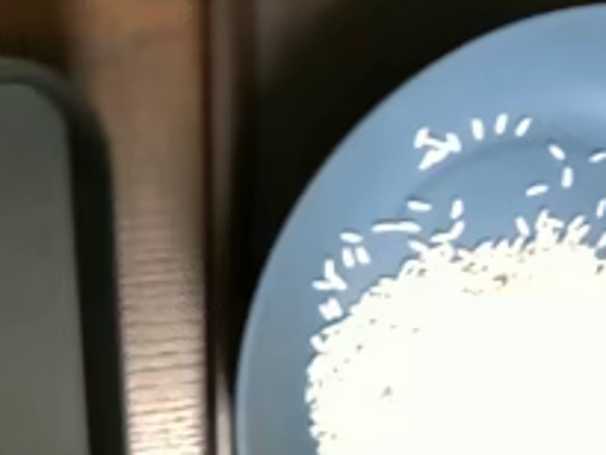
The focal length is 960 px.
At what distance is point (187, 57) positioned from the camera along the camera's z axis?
0.27 meters

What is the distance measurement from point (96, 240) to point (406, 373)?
0.333 feet

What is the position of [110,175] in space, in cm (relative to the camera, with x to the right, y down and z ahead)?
(-5.3, -1.5, 26.4)

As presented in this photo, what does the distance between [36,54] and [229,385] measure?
10.9 cm

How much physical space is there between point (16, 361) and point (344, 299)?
96 millimetres

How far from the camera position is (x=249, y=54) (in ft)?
0.88

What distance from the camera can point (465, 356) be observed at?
0.983 ft

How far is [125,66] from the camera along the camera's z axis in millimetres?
262

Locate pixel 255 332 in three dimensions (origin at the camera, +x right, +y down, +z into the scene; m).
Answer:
(-0.012, 0.026, 0.246)

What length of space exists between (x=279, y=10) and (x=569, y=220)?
0.365 ft

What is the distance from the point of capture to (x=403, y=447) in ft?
0.99

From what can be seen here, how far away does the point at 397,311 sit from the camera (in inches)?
11.52

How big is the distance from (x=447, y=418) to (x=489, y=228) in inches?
2.34

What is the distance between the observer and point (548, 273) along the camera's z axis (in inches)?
11.84

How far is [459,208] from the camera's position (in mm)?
290

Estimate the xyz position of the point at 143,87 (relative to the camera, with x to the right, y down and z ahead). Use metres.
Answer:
(-0.045, -0.039, 0.264)

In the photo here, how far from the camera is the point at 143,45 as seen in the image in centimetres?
26.1

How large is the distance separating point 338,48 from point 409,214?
0.176 ft
